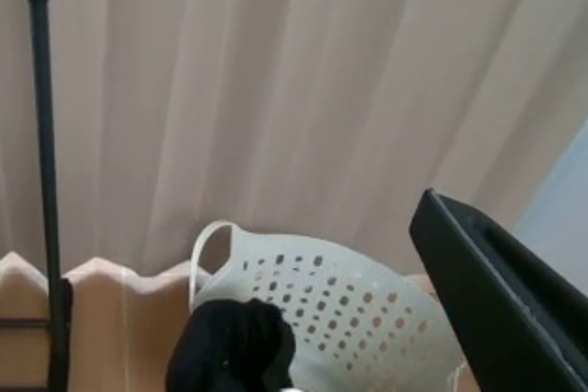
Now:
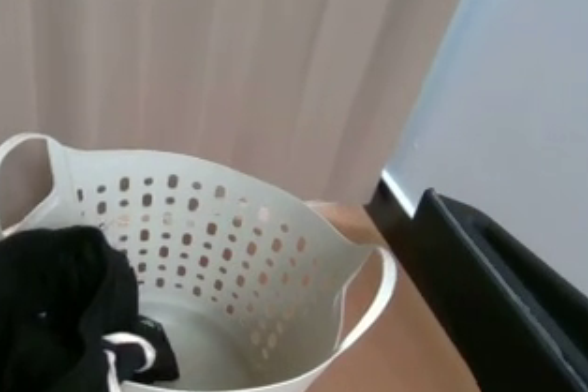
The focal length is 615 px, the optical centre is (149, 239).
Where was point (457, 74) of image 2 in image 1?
[568, 188]
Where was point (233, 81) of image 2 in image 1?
[369, 176]
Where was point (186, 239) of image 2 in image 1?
[320, 305]
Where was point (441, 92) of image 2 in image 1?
[550, 200]
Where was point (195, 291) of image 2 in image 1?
[320, 346]
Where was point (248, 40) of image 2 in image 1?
[388, 146]
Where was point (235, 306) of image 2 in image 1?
[354, 364]
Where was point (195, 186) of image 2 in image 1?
[335, 266]
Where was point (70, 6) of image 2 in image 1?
[251, 116]
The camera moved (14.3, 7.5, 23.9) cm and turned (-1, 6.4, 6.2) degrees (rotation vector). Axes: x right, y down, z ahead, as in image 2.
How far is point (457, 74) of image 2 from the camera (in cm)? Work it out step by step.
Match in image 1: (568, 188)
Lens distortion: small
Without the rotation = (568, 188) rotated by (1, -6.4, -6.2) degrees = (467, 142)
Parallax in y = 142 - 74 = 68 px
Pixels from centre = 142 - 239 = -97 px
Depth = (focal length · move down - pixels from centre · move ahead) / parallax = (615 · 7.5 - (-97) · 23.9) / 68 = (4612.5 - (-2318.3)) / 68 = 6930.8 / 68 = 101.9 cm
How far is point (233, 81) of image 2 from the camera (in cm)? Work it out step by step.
Match in image 1: (369, 176)
Lens distortion: small
Without the rotation = (369, 176) rotated by (1, -6.4, -6.2) degrees = (286, 148)
Parallax in y = 148 - 81 = 67 px
Pixels from centre = 148 - 239 = -91 px
Depth = (focal length · move down - pixels from centre · move ahead) / parallax = (615 · 7.5 - (-91) · 23.9) / 67 = (4612.5 - (-2174.9)) / 67 = 6787.4 / 67 = 101.3 cm
